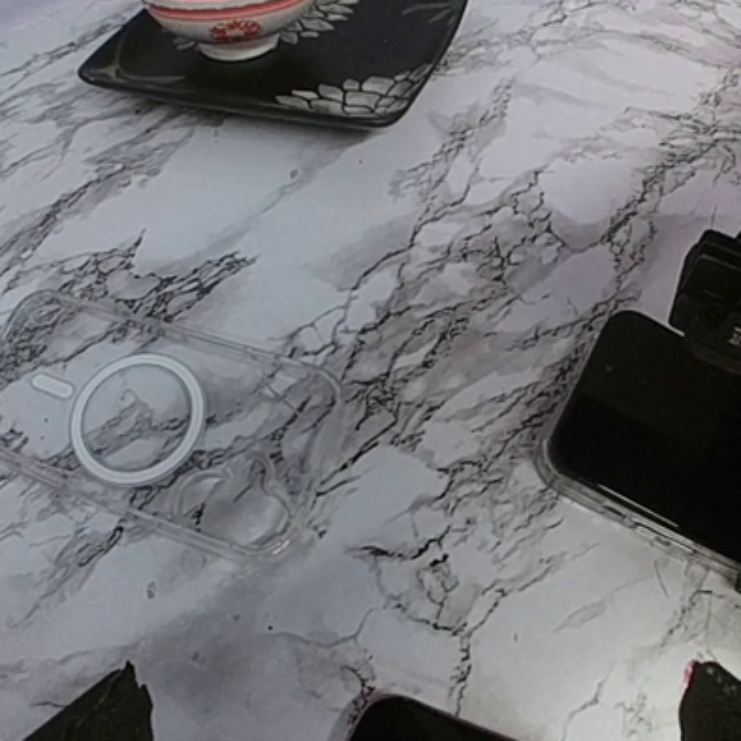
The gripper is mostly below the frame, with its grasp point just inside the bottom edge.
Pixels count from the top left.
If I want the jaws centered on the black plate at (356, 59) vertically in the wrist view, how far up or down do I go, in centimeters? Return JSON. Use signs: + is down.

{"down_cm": -11.8}

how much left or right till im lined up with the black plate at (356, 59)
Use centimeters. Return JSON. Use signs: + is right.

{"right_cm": -3.2}

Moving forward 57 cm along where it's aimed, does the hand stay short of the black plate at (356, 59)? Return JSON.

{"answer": false}

